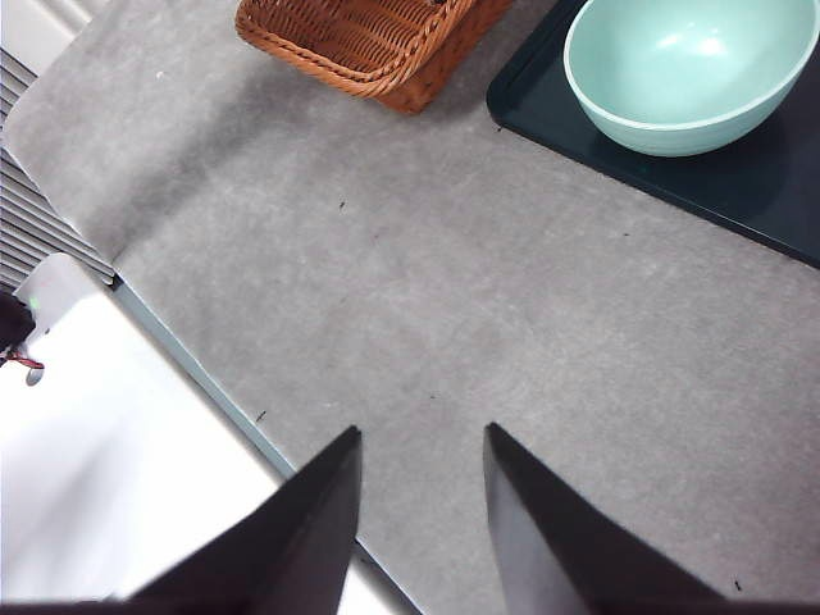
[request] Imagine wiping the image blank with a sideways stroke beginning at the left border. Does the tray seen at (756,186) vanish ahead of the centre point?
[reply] No.
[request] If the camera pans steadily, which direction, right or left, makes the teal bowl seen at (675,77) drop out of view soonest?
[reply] Left.
